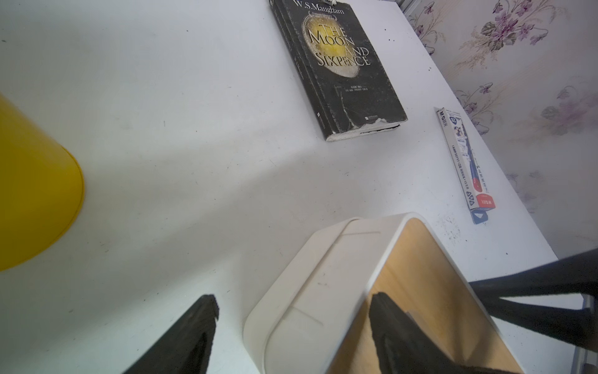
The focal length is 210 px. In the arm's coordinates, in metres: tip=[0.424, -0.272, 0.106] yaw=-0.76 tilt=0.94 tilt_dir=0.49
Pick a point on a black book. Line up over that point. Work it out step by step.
Black book: pixel (340, 68)
Going straight down, the gripper lands at: (250, 292)
Offset right in the image ≈ 0.101 m
Offset up in the image ≈ 0.267 m
Image right, in the arm's axes = (cos(yaw), sin(yaw)) = (cos(-0.76), sin(-0.76)) = (0.725, -0.689)
Image up, in the arm's axes = (-sin(yaw), cos(yaw)) = (0.689, 0.725)
Move = offset right × image right + offset up × image up = 0.101 × (0.725, -0.689) + 0.267 × (0.689, 0.725) = (0.257, 0.124) m
Goal = tip + move = (0.424, -0.272) + (0.257, 0.124) = (0.681, -0.148) m
Distance to move = √(0.257² + 0.124²) = 0.285 m
Already lined up (within 0.02 m)? 0.285 ≥ 0.02, so no
